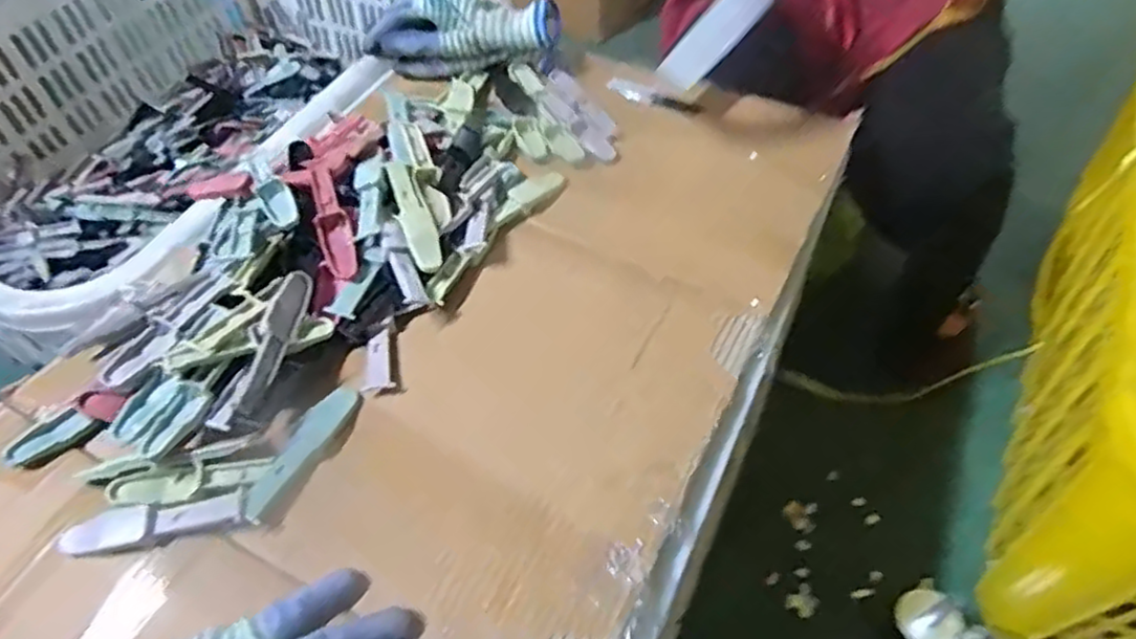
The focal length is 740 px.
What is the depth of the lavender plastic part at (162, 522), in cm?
43.0
